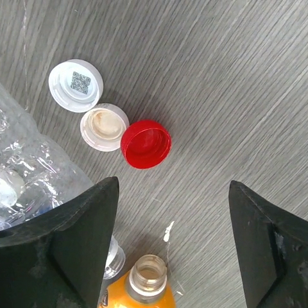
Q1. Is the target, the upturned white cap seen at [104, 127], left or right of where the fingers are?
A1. Left.

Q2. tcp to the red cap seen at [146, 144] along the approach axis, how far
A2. 41 millimetres.

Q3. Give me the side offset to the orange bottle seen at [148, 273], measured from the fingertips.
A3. Left 20 millimetres.

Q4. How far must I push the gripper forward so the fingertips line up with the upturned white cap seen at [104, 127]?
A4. 47 millimetres.

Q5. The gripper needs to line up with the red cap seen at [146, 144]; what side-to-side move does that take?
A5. Left 18 millimetres.

